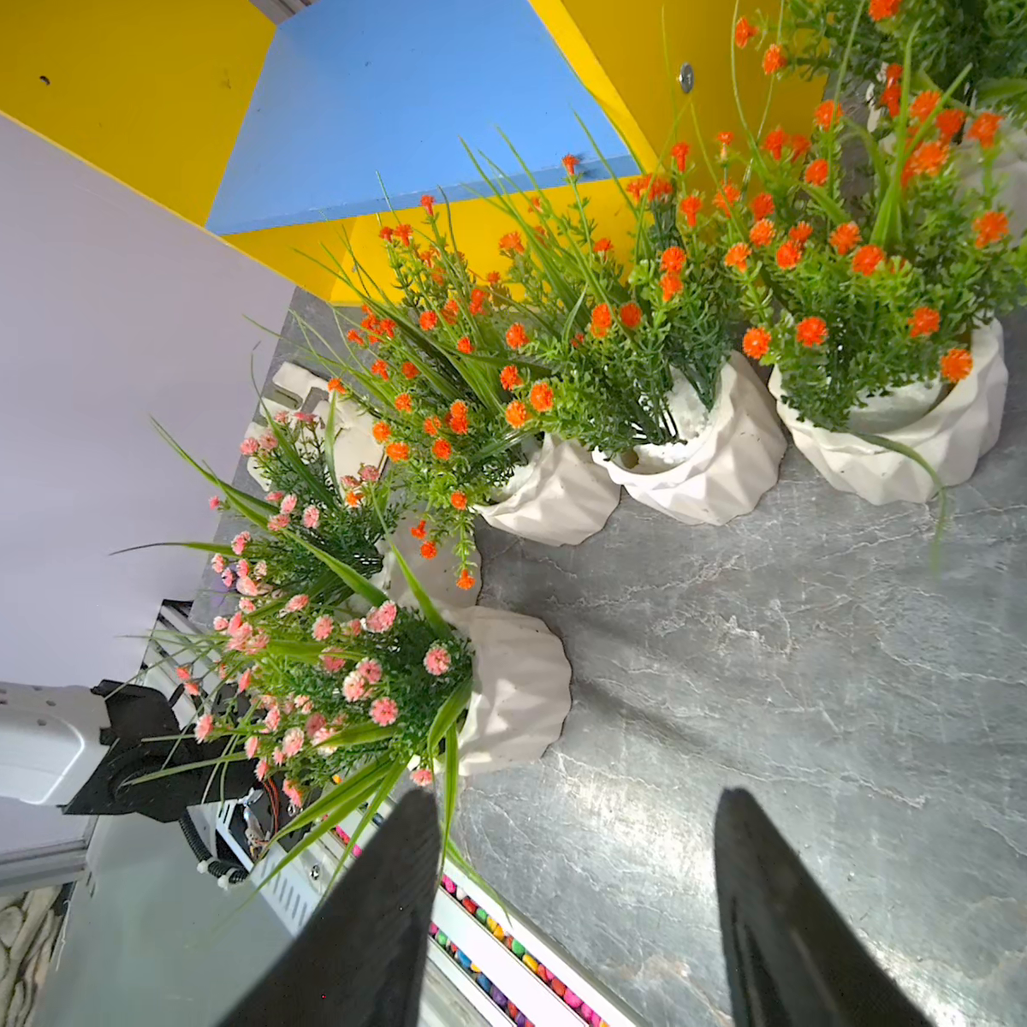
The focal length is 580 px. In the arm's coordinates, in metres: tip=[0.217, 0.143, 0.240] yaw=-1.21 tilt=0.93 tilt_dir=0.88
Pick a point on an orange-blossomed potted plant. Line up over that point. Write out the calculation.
Orange-blossomed potted plant: at (626, 376)
Spot straight below the gripper: (838, 742)
Offset right in the image ≈ -0.040 m
Offset up in the image ≈ 0.135 m
Image right, in the arm's axes = (cos(yaw), sin(yaw)) = (cos(-1.21), sin(-1.21)) = (0.353, -0.936)
Image up, in the arm's axes = (-sin(yaw), cos(yaw)) = (0.936, 0.353)
Move = offset right × image right + offset up × image up = -0.040 × (0.353, -0.936) + 0.135 × (0.936, 0.353) = (0.112, 0.085) m
Goal = tip + move = (0.217, 0.143) + (0.112, 0.085) = (0.329, 0.228) m
Distance to move = √(0.112² + 0.085²) = 0.141 m
Already lined up (within 0.02 m)? 0.141 ≥ 0.02, so no
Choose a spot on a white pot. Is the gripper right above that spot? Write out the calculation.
White pot: at (951, 436)
Spot straight below the gripper: (838, 742)
Offset right in the image ≈ 0.065 m
Offset up in the image ≈ 0.110 m
Image right, in the arm's axes = (cos(yaw), sin(yaw)) = (cos(-1.21), sin(-1.21)) = (0.353, -0.936)
Image up, in the arm's axes = (-sin(yaw), cos(yaw)) = (0.936, 0.353)
Move = offset right × image right + offset up × image up = 0.065 × (0.353, -0.936) + 0.110 × (0.936, 0.353) = (0.126, -0.022) m
Goal = tip + move = (0.217, 0.143) + (0.126, -0.022) = (0.343, 0.121) m
Distance to move = √(0.126² + (-0.022)²) = 0.128 m
Lined up (within 0.02 m)? 0.128 ≥ 0.02, so no
